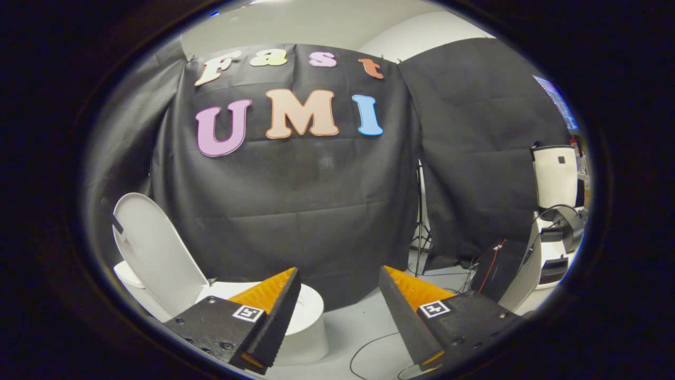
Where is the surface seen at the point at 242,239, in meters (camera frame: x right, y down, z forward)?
(-0.409, 0.217, 0.589)

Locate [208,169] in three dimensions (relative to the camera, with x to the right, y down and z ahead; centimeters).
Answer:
(-57.1, -11.7, 54.6)

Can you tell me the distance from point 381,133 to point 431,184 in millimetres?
504

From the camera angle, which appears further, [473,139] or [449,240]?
[449,240]

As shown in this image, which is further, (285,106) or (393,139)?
(393,139)

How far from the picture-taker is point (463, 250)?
861 mm

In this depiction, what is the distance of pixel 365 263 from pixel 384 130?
0.842 metres

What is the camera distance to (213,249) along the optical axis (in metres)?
0.531

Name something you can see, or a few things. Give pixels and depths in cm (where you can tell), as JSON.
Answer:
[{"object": "thin cable", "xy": [353, 358]}, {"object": "seat", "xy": [311, 300]}, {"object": "tripod stand", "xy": [420, 232], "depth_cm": 106.0}, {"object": "white toilet", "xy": [309, 322]}]

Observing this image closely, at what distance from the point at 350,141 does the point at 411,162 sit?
1.400ft

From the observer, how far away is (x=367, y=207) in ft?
2.613

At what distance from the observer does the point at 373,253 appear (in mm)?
829

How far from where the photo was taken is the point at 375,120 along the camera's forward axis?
2.856 ft

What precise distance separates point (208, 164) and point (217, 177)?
8.3 cm

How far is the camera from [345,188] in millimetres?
767

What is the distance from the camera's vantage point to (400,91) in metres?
0.968

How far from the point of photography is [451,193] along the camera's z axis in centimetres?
89.7

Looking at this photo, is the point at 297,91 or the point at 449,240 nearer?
the point at 297,91
